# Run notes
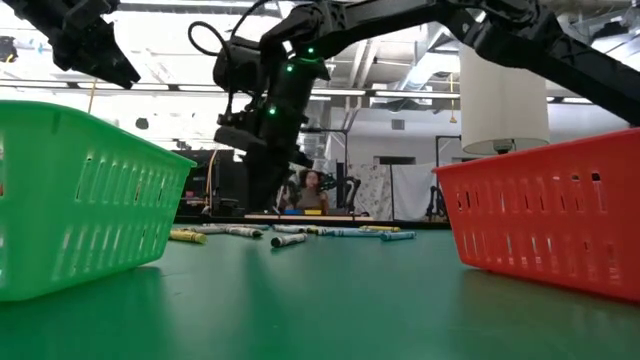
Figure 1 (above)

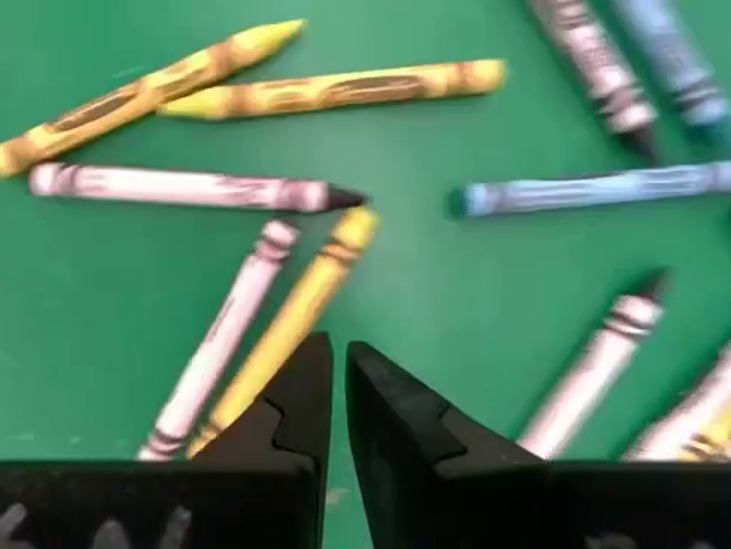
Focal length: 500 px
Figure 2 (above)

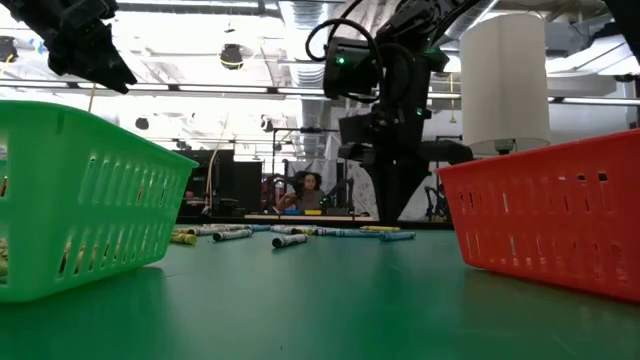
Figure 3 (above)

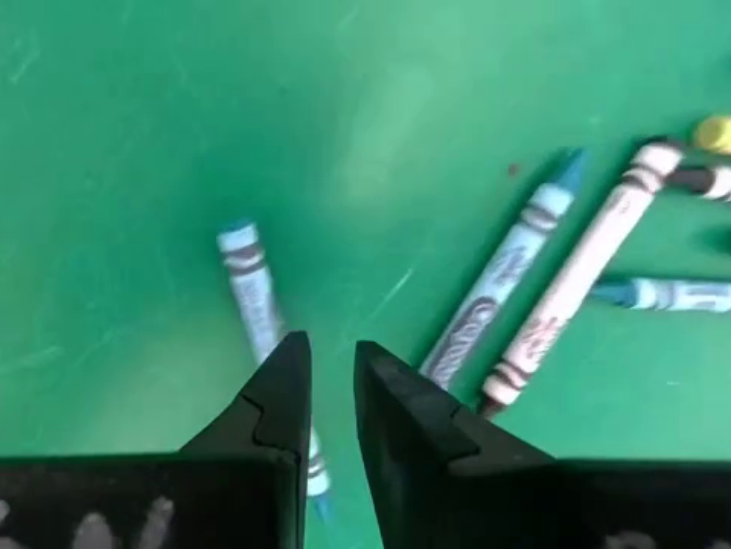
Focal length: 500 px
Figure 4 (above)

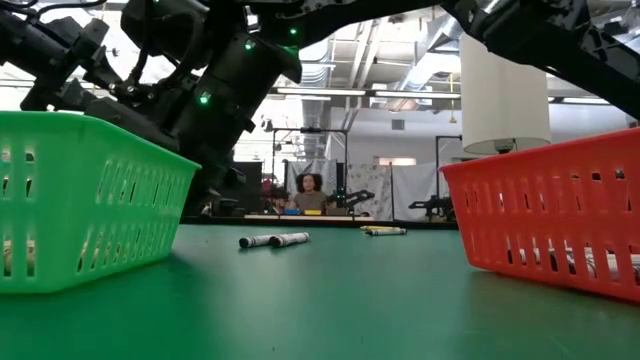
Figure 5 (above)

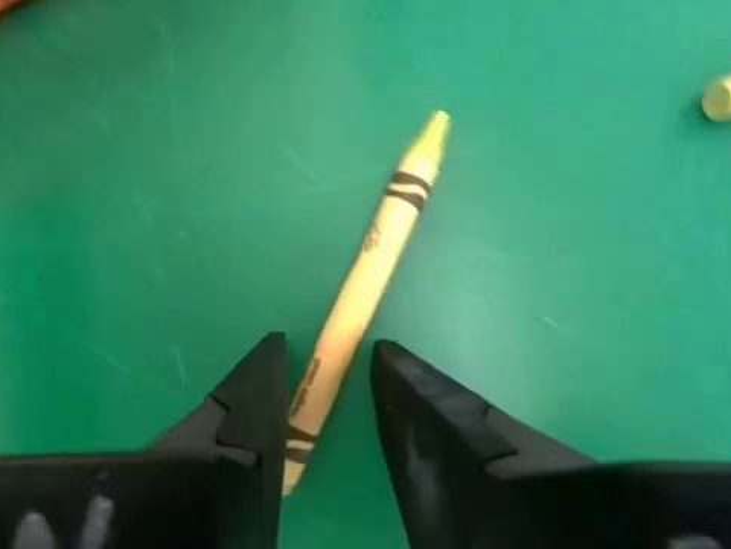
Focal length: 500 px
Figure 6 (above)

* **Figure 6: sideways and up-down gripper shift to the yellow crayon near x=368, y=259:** 0.2 inches right, 0.8 inches up
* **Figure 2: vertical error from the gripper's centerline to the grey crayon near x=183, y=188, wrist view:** 1.2 inches up
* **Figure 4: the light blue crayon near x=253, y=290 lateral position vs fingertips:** 0.8 inches left
